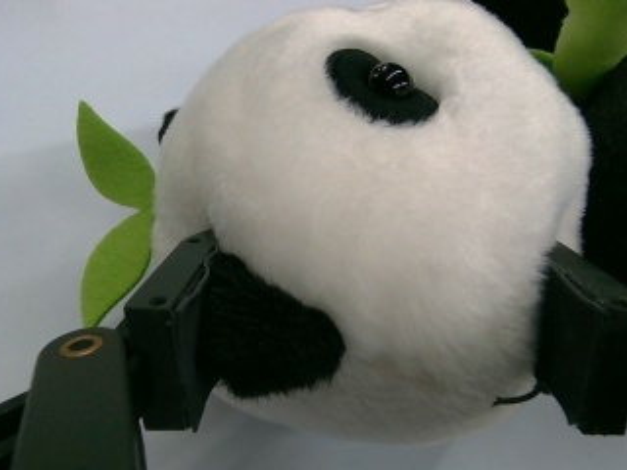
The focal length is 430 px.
The spot at <226, 132> is how far from the camera? Tell me briefly.

8.5 cm or so.

Camera-to-spot at <140, 190> range? Answer in a sentence.

I'd estimate 17.1 cm.

Give me the range from the camera to the spot at <410, 418>. Tell me briefly.

Somewhere near 8.2 cm.

Need the farther of the spot at <310, 167> and the spot at <55, 145> from the camera. Answer in a sentence.

The spot at <55, 145> is further away.

Does the spot at <65, 234> or the spot at <281, 326> sit farther from the camera? Answer in a sentence.

My answer is the spot at <65, 234>.

What distance separates the spot at <55, 145> from the spot at <226, 132>? Tell me briefly.

About 12.2 cm apart.

Compute the norm of the vector from the spot at <140, 190> to the spot at <310, 167>. Tell me briefly.

Straight line: 11.7 cm.

